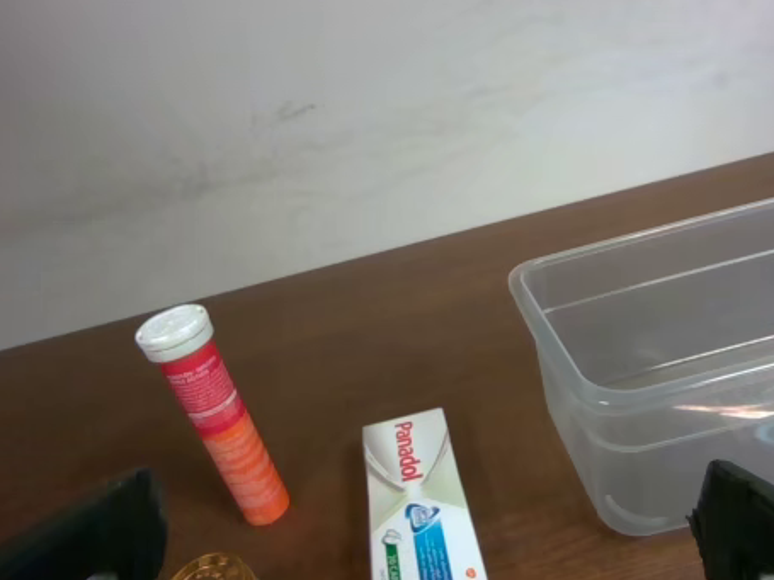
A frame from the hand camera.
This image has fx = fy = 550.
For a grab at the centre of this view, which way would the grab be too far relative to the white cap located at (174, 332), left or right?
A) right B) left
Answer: A
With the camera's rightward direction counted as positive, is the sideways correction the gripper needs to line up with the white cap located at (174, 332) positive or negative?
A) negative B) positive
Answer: A
